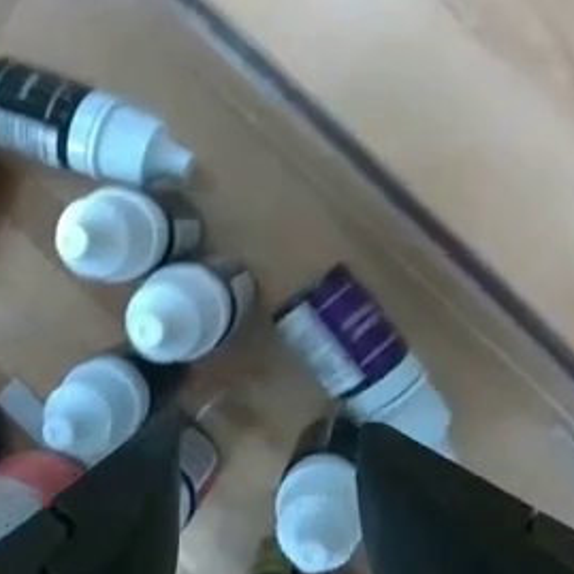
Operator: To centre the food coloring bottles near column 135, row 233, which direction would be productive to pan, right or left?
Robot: Left
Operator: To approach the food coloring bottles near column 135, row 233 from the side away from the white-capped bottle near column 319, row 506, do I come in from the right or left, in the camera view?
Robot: Left
